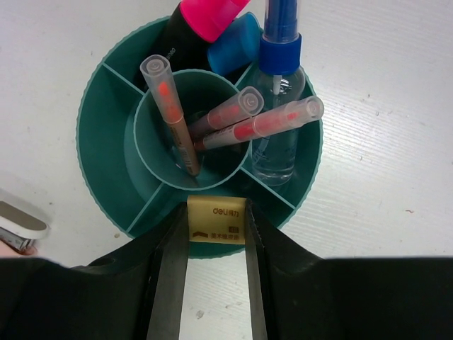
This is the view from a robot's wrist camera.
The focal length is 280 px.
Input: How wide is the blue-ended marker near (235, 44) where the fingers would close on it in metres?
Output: 0.02 m
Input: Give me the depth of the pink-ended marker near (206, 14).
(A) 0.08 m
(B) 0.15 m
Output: B
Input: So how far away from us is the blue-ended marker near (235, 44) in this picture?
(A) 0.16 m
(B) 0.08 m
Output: A
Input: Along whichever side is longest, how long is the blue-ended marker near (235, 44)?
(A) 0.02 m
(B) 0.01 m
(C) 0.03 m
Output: C
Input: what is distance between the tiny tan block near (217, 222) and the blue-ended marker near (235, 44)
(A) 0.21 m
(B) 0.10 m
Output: B
